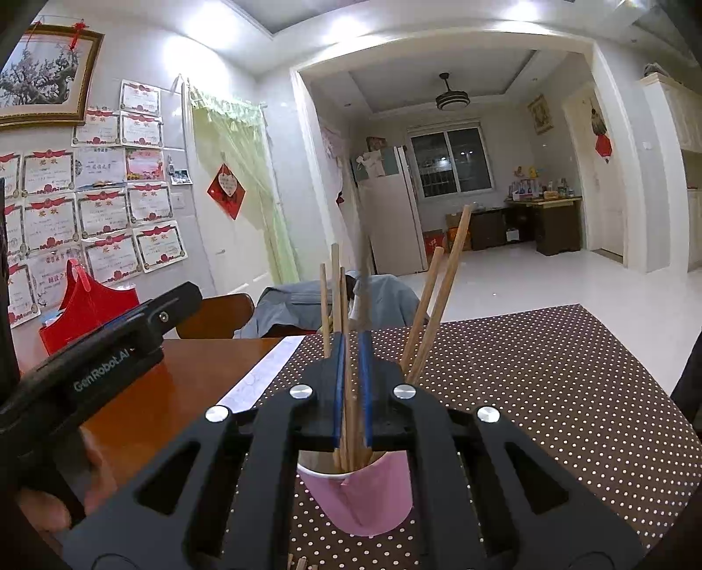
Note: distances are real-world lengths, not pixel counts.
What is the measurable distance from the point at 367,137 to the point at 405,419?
180.99 inches

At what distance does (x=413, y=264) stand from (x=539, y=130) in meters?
3.039

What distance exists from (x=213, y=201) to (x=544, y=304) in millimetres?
2582

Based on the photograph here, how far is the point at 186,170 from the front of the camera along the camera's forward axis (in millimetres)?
1229

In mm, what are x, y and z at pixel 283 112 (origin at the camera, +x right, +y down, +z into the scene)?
(-585, -1395, 2045)

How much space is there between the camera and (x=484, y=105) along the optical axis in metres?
3.650

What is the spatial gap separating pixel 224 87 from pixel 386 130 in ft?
10.814

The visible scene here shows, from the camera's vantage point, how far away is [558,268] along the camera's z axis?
7.874 feet

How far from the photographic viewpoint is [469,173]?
4.124 m

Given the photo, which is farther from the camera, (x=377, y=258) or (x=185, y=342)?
(x=377, y=258)

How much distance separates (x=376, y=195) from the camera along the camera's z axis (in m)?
3.498

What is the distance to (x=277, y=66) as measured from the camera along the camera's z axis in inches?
75.88

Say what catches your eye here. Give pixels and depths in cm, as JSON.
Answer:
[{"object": "tippable pink cup", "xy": [364, 495], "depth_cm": 12.3}]

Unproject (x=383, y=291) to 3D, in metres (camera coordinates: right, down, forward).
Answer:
(0.079, 0.045, 0.645)

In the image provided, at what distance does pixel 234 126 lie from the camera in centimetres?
162.9

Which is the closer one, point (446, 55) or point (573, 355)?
point (573, 355)

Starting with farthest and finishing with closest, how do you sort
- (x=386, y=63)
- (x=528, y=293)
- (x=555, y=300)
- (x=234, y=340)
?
(x=386, y=63)
(x=528, y=293)
(x=555, y=300)
(x=234, y=340)

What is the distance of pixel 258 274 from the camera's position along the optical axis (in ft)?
6.460
